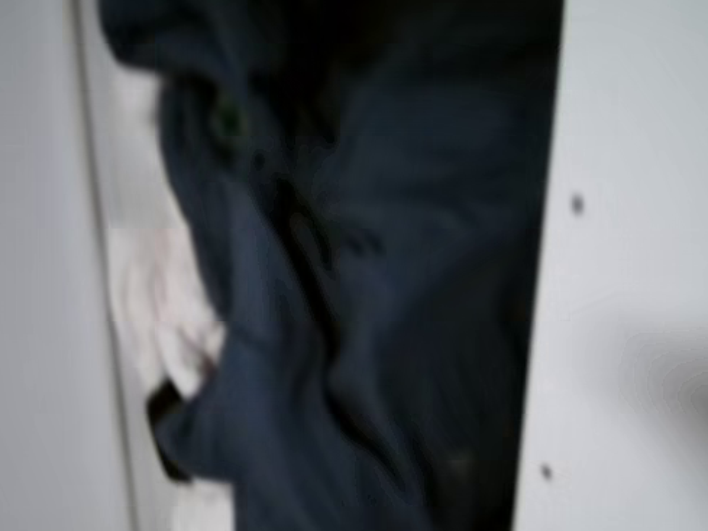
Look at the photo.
What's the depth of pixel (229, 381) in this frame? Roughly is fine. Say it as you would aloud.
=> sixty-eight centimetres
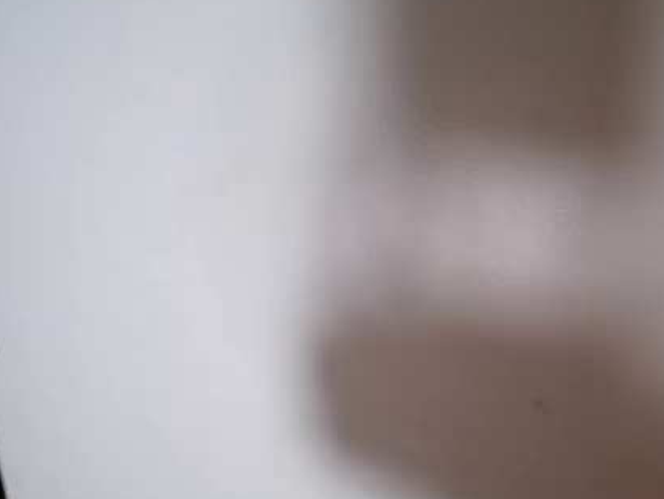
What's the depth of pixel (400, 42) in this frame? Roughly is fine. Say it as you would aloud.
=> ten centimetres
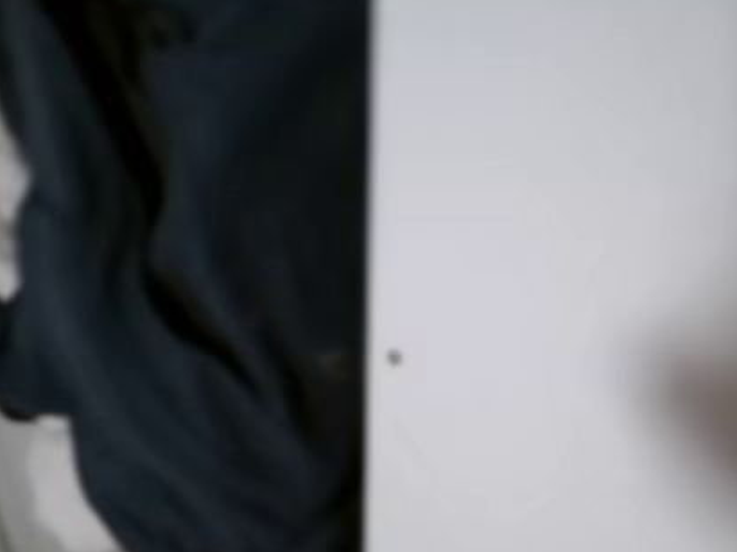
What's the depth of pixel (117, 479) in this frame? Roughly is fine. Say it as you would aloud.
=> sixty-one centimetres
